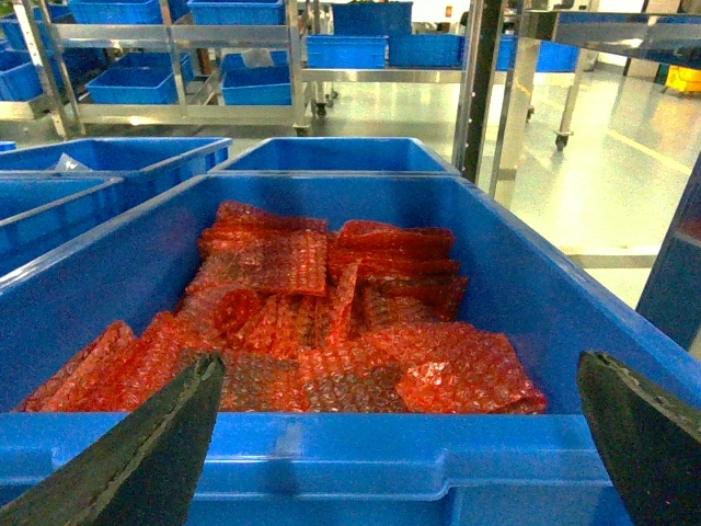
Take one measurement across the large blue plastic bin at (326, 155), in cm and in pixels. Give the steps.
Actual span: about 35.4 cm
Opposite edges: (239, 155), (440, 156)
Span in pixels = sqrt((440 - 239)^2 + (156 - 155)^2) = 201 px
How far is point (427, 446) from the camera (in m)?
0.146
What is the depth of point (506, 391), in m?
0.274
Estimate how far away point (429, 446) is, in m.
0.146
